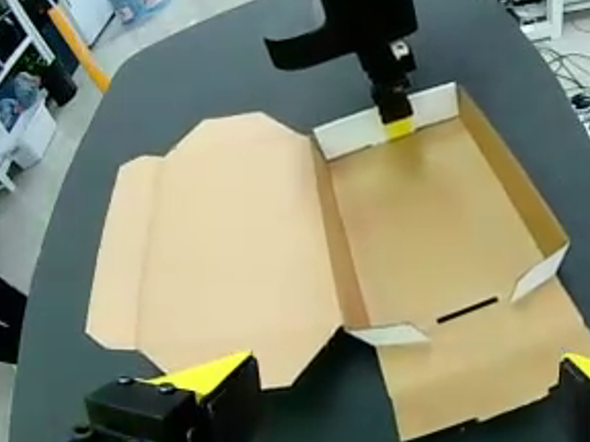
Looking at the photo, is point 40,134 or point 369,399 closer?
point 369,399

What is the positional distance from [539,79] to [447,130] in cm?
12.1

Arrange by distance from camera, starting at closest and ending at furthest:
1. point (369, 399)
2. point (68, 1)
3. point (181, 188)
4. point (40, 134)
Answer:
point (369, 399)
point (181, 188)
point (40, 134)
point (68, 1)

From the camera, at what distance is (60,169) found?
2.404m

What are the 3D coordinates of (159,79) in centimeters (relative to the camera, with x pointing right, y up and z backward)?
(-23.9, 23.0, -68.2)

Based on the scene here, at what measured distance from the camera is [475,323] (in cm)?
26.6

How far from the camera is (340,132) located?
0.387 m

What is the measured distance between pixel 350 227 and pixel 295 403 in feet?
0.489

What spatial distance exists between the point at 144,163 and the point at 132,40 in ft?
11.063

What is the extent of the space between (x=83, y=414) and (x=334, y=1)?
43.0 cm

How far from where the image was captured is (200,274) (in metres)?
0.308

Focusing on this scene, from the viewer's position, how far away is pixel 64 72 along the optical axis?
3001mm

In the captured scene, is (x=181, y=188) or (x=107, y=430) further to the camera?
(x=181, y=188)

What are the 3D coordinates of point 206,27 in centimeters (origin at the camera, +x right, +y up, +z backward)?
(-18.0, 34.8, -74.0)

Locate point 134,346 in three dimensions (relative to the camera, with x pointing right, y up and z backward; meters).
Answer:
(-0.116, -0.085, -0.281)

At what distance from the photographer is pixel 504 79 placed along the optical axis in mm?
389

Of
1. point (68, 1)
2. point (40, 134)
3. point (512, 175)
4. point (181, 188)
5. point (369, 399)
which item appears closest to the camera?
point (369, 399)

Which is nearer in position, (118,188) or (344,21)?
(344,21)

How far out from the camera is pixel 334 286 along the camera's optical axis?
28.1 cm

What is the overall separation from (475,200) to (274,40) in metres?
0.200

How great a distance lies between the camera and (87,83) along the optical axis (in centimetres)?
306.3

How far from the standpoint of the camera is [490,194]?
0.321 meters

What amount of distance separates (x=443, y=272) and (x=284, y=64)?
0.629ft
